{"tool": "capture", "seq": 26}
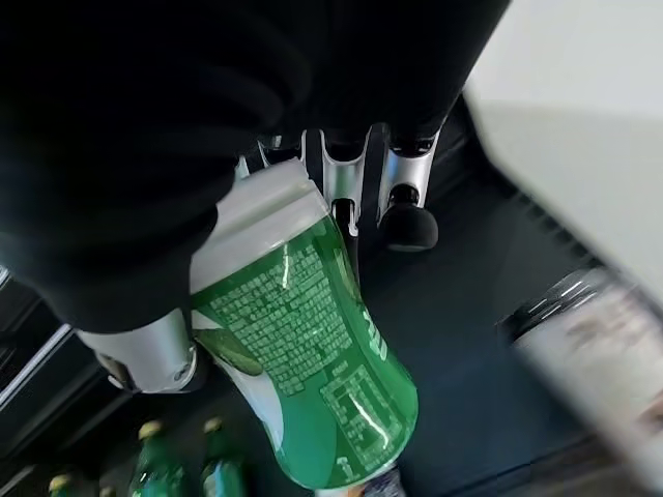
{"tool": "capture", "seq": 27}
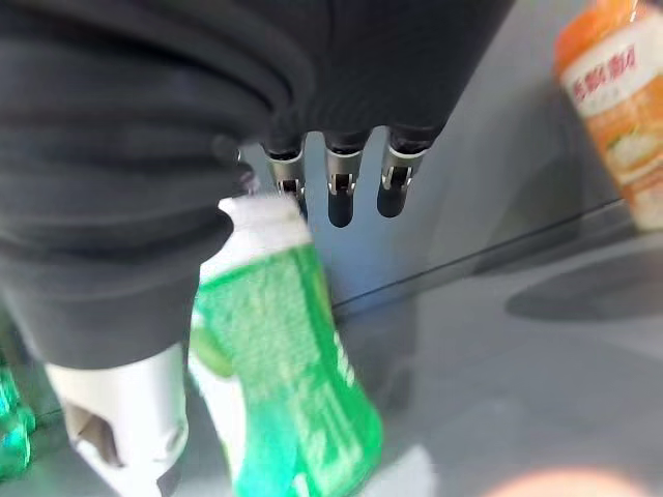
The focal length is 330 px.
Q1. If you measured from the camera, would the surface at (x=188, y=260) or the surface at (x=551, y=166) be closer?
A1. The surface at (x=188, y=260)

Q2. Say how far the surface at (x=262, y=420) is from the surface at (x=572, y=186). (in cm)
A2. 35.2 cm

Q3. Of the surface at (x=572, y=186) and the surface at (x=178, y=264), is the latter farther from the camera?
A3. No

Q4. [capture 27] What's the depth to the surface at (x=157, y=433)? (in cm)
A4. 7.4 cm

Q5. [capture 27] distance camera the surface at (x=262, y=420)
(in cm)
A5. 10.5 cm

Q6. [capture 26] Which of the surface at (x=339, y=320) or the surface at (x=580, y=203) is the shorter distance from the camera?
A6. The surface at (x=339, y=320)

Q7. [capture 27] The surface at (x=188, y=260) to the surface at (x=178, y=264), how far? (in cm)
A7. 0.2 cm

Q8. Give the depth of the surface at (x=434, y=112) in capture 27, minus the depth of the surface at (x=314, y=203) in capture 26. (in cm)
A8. -2.6 cm

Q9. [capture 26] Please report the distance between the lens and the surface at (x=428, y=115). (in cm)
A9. 7.0 cm

